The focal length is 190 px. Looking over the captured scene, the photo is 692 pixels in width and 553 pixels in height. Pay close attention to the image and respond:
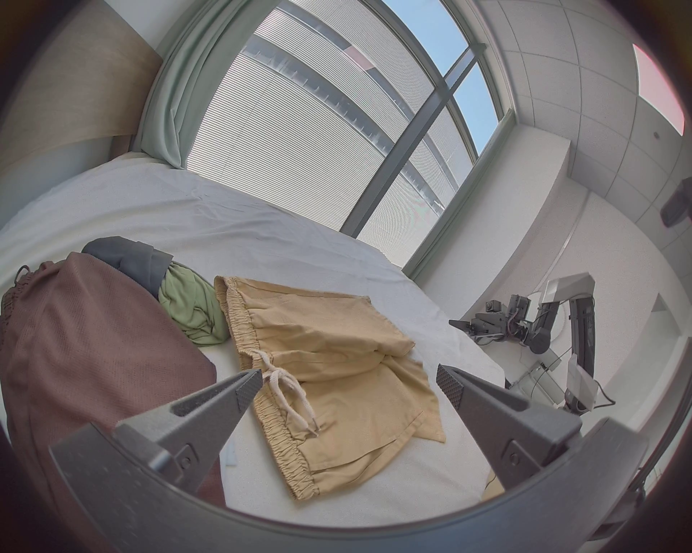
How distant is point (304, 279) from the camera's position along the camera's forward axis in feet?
1.686

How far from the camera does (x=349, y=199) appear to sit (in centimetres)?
148.5

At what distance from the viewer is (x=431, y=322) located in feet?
2.758

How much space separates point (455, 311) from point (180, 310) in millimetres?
2191

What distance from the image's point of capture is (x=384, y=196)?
1.489m

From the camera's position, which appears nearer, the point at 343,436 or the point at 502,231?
the point at 343,436

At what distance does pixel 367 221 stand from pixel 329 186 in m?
0.453

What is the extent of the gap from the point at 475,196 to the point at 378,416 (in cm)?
242.3

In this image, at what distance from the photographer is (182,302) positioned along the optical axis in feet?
0.652

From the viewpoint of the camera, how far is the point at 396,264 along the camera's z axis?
2.102m

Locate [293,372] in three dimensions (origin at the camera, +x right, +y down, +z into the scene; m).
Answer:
(-0.071, 0.128, 0.230)

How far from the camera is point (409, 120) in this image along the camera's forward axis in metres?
1.243

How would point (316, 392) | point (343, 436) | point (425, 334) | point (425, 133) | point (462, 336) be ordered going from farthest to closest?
point (425, 133)
point (462, 336)
point (425, 334)
point (316, 392)
point (343, 436)

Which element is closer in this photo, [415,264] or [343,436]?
[343,436]

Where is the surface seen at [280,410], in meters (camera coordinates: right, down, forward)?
(-0.078, 0.160, 0.188)

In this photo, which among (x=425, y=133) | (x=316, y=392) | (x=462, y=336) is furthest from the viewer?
(x=425, y=133)

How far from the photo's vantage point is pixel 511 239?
59.74 inches

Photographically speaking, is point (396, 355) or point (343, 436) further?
point (396, 355)

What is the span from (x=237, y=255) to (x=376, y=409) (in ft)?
1.461

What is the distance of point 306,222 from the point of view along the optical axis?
111.2 centimetres

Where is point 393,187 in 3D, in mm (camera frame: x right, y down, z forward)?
(409, -771, 1472)

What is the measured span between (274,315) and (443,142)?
204.7 cm

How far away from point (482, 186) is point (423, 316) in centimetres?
198.0
